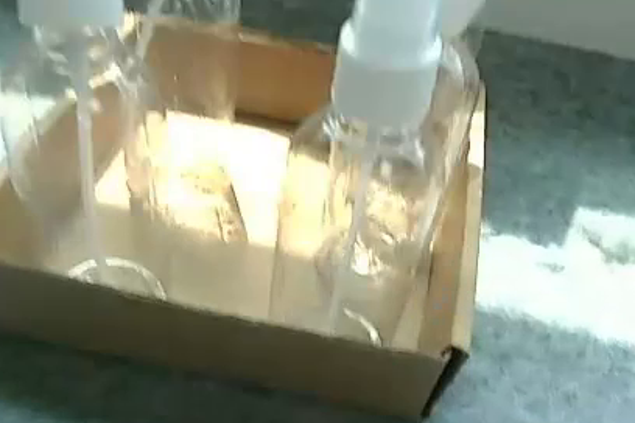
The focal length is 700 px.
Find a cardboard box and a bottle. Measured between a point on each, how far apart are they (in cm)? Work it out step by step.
Cardboard box: pixel (11, 288), depth ≈ 20.6 cm
Bottle: pixel (360, 184), depth ≈ 17.3 cm
Offset in the image plane ≈ 10.4 cm
Depth offset = 20.6 − 17.3 = 3.3 cm
Straight-line distance = √(offset in the image plane² + depth offset²) = √(10.4² + 3.3²) = 10.9 cm
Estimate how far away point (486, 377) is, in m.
0.240
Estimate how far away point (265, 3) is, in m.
0.395
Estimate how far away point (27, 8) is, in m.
0.157
